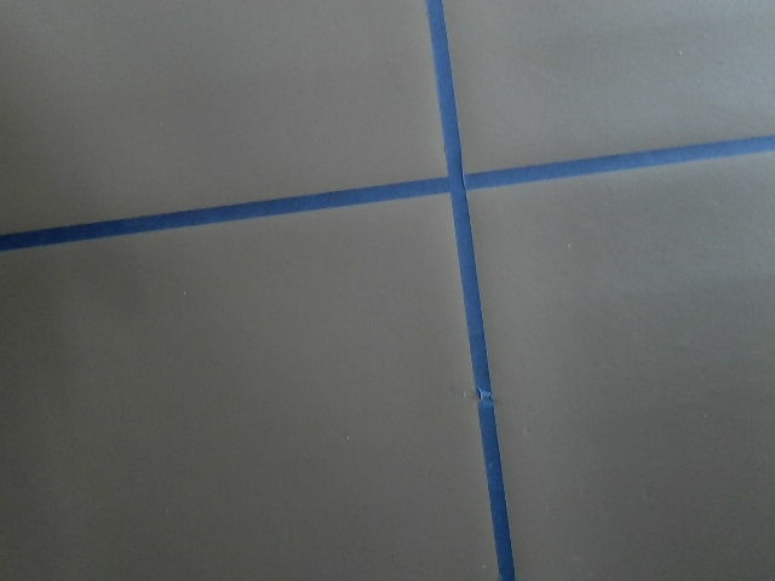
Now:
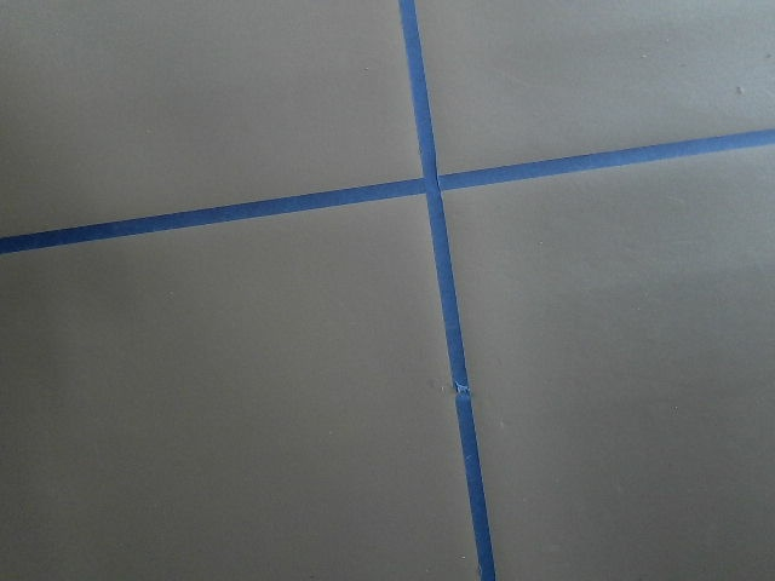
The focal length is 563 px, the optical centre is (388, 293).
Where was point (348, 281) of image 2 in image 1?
[368, 283]
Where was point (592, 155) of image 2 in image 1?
[624, 155]
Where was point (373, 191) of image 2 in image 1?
[396, 190]
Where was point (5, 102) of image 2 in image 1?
[10, 91]
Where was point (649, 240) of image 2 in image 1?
[681, 244]
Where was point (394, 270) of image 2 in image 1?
[416, 272]
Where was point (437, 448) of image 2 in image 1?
[458, 456]
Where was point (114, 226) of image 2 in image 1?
[125, 224]
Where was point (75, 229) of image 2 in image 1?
[84, 226]
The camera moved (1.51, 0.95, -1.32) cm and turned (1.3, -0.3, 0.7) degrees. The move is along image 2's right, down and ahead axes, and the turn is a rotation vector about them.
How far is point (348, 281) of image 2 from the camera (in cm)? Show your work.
Match in image 1: (368, 283)
Lens distortion: small
Corrected for the turn = (368, 283) rotated by (-1.3, 0.3, -0.7) degrees = (371, 296)
Shift in x = 371 - 348 = 23 px
Pixels from centre = 371 - 388 = -17 px
Depth = (focal length × move right - pixels from centre × move ahead) / shift = (563 × 1.51 - (-17) × (-1.32)) / 23 = (850.13 - 22.44) / 23 = 827.69 / 23 = 36.0 cm
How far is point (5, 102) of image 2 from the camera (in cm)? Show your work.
Match in image 1: (10, 91)
Lens distortion: small
Corrected for the turn = (10, 91) rotated by (-1.3, 0.3, -0.7) degrees = (15, 111)
Shift in x = 15 - 5 = 10 px
Pixels from centre = 15 - 388 = -373 px
Depth = (focal length × move right - pixels from centre × move ahead) / shift = (563 × 1.51 - (-373) × (-1.32)) / 10 = (850.13 - 492.36) / 10 = 357.77 / 10 = 35.8 cm
